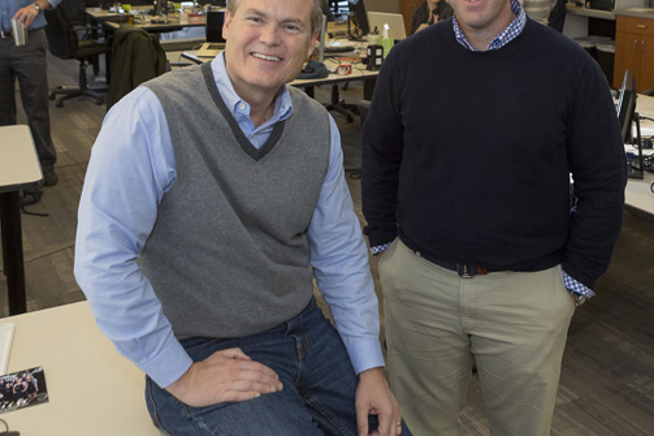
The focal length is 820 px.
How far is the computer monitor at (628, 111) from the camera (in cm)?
313.7
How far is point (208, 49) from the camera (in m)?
5.80
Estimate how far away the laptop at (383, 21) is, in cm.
632.4
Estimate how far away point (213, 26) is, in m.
6.30
